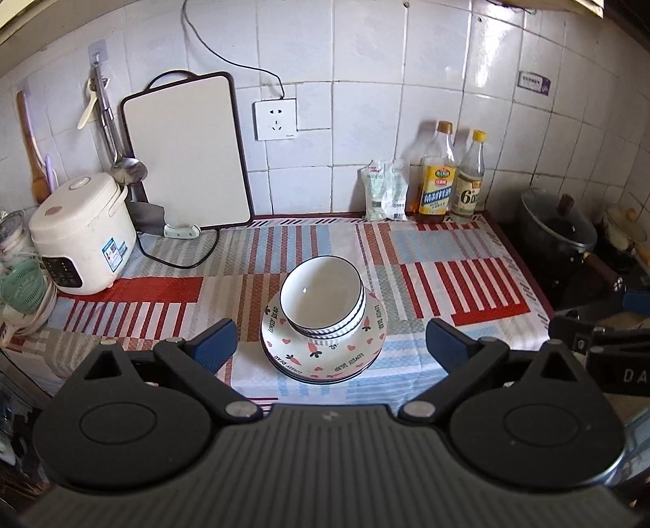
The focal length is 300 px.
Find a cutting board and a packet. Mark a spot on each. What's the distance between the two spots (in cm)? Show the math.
Cutting board: pixel (185, 152), depth ~ 59.5 cm
Packet: pixel (384, 195), depth ~ 70.8 cm
Gap in the image plane ~ 45.8 cm
Depth gap = 70.8 - 59.5 = 11.3 cm
Distance = sqrt(gap in the image plane**2 + depth gap**2) = sqrt(45.8**2 + 11.3**2) = 47.2 cm
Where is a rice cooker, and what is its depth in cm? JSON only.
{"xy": [81, 240], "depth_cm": 45.9}
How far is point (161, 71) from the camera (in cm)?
48.7
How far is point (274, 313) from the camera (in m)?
0.488
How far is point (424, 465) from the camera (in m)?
0.043
